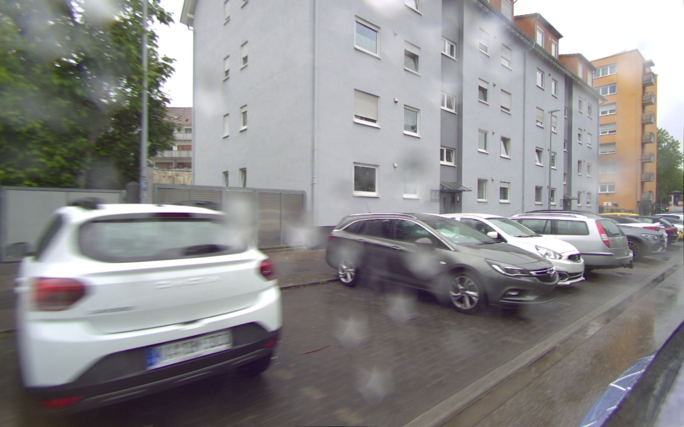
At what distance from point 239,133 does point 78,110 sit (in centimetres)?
840

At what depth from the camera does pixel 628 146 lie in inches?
1944

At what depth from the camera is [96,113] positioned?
28.4 ft

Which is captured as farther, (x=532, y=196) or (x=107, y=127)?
(x=532, y=196)

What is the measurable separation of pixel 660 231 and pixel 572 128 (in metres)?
22.8

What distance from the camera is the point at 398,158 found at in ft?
50.1

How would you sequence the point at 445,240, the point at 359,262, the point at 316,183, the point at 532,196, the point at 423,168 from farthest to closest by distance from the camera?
the point at 532,196
the point at 423,168
the point at 316,183
the point at 359,262
the point at 445,240

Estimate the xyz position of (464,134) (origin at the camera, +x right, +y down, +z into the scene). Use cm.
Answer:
(671, -381, 1873)

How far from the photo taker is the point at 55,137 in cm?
810

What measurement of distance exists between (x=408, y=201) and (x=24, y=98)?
12.9 m

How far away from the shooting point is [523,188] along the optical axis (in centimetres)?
2361

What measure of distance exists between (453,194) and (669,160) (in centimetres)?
6998

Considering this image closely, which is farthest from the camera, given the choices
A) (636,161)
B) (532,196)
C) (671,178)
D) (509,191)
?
(671,178)

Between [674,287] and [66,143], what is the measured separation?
1351 centimetres

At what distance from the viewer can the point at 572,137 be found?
3042 centimetres

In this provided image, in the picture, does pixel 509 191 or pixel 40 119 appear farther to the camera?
pixel 509 191

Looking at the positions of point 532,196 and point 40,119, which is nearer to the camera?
point 40,119

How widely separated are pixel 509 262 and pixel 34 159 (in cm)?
958

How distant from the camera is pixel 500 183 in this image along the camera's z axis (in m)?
21.4

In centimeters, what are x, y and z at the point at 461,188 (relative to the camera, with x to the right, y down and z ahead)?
(626, -103, 1779)

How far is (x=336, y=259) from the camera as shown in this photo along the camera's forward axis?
761 centimetres

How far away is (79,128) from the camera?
8.31 m

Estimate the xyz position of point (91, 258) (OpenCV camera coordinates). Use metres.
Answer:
(-1.53, 0.29, 2.20)
